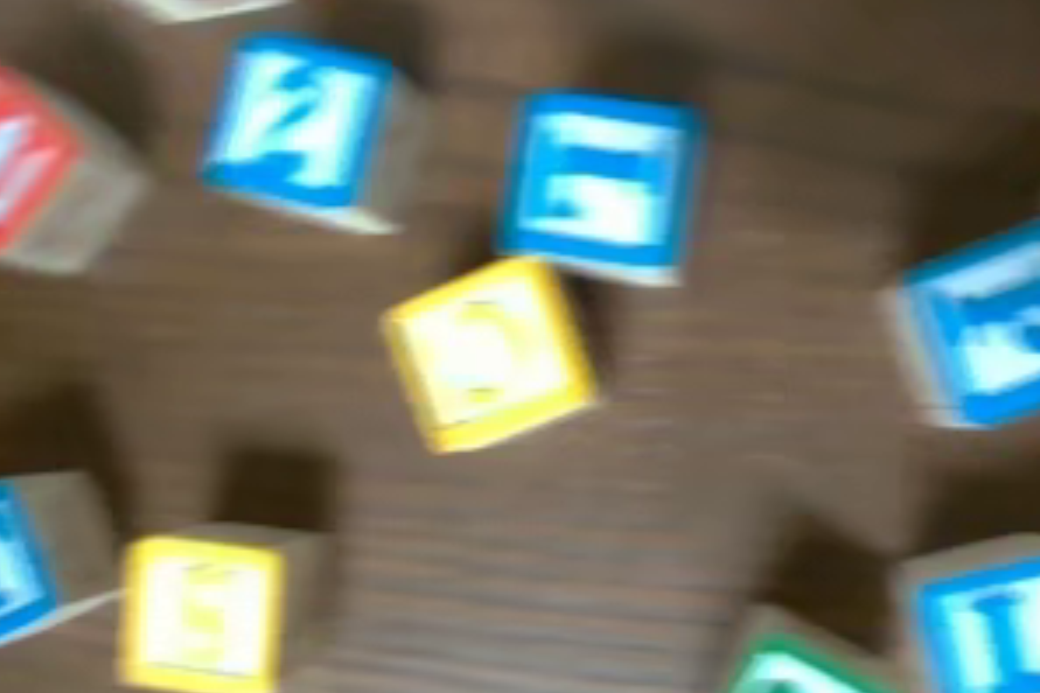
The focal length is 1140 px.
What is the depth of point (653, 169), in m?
0.208
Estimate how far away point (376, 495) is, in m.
0.250
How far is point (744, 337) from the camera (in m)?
0.237
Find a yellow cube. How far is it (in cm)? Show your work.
Location: (484, 344)
Edge pixels: (407, 385), (575, 323)
Size in pixels = √((575 − 407)² + (385 − 323)²) = 179 px
Physical size ≈ 3.4 cm
Depth = focal length × physical size ÷ size in pixels = 1140 × 3.4 ÷ 179 = 21.7 cm
